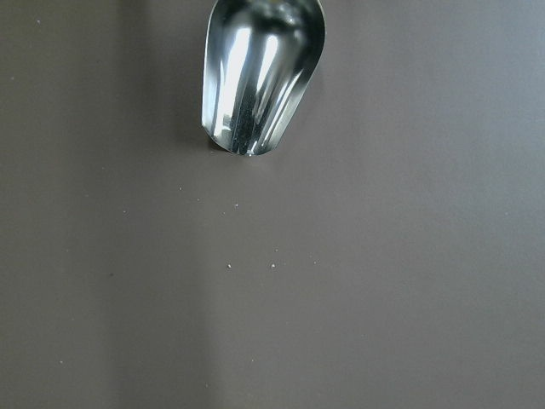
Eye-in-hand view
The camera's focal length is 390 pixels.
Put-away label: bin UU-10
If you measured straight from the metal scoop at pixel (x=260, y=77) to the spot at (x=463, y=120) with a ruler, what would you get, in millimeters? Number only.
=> 193
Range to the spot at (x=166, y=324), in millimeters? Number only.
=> 356
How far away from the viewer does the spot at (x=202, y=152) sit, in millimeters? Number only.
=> 360
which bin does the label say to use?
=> bin UU-10
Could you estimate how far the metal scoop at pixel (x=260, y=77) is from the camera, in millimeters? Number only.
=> 340
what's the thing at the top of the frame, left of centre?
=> shiny metal scoop
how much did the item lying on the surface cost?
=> can't tell from the photo
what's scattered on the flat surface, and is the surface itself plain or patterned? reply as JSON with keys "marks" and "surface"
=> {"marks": "small light specks", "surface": "plain"}
